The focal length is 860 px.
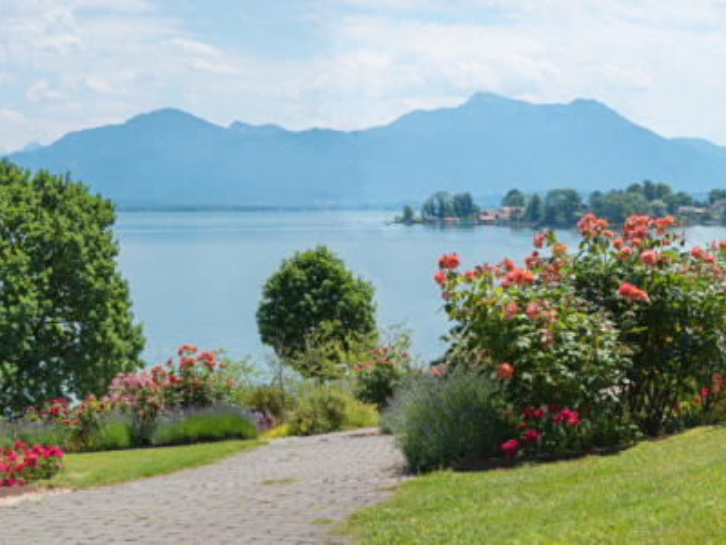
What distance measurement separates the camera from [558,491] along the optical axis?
7.04 metres

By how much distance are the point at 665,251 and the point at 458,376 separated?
281 cm

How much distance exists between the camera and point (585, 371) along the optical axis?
8642mm

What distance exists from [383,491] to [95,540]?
2.68 meters

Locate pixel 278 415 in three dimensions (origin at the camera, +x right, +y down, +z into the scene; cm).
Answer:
(-184, 311, 1877)

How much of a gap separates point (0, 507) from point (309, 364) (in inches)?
657

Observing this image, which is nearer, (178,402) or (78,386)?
(178,402)

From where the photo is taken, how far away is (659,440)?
376 inches

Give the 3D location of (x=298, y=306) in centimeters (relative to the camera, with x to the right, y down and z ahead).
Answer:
(-223, 117, 2989)

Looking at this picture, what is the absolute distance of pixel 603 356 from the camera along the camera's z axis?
8639 mm

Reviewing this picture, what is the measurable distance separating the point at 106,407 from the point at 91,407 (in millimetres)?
311

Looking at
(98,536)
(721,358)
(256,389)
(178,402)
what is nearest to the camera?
(98,536)

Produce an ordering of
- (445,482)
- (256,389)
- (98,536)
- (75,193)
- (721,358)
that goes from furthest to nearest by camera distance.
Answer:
(75,193) > (256,389) > (721,358) > (445,482) > (98,536)

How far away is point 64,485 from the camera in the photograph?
31.6 feet

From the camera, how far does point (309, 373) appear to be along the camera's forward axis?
23.3 meters

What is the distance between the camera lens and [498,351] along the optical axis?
28.9ft

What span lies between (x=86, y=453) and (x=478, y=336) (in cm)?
815

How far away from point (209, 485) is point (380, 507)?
105 inches

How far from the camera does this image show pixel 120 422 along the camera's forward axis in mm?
14839

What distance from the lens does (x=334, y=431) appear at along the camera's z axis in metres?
16.1

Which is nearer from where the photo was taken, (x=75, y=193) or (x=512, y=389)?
(x=512, y=389)

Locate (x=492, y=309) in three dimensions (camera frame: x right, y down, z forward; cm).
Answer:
(134, 38, 880)

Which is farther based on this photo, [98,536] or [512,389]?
[512,389]
